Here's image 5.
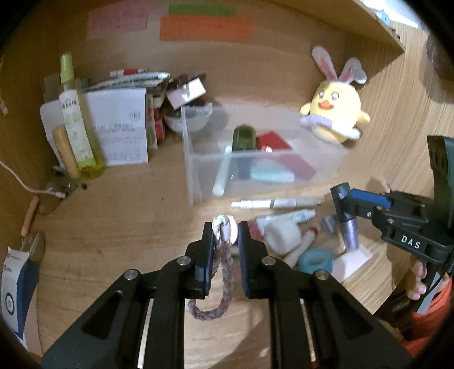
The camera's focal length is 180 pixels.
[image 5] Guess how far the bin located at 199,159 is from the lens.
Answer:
178 millimeters
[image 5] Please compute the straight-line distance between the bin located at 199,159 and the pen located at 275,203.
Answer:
122 millimeters
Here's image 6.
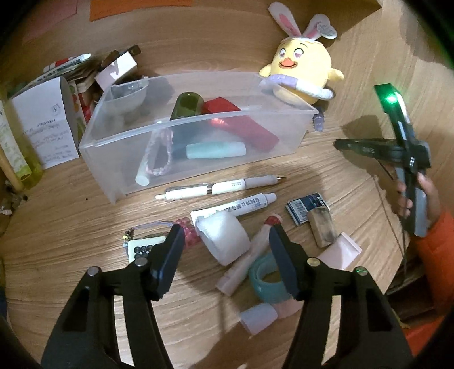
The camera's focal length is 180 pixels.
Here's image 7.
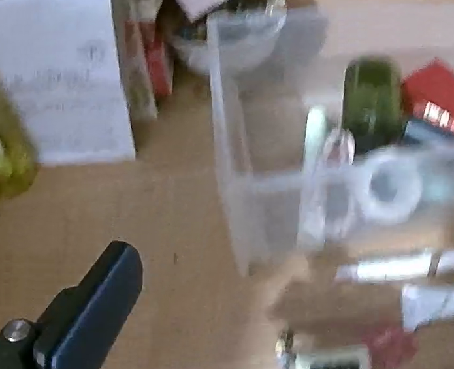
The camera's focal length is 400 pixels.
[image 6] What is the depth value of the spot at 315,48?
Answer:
253 millimeters
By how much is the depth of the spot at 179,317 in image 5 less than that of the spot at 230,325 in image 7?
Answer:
158 millimeters
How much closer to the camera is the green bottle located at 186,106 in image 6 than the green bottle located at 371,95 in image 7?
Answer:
37 millimeters
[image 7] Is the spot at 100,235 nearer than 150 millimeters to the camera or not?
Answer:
No
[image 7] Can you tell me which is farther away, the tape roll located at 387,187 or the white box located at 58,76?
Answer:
The white box
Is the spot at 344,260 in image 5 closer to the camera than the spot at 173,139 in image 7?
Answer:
Yes
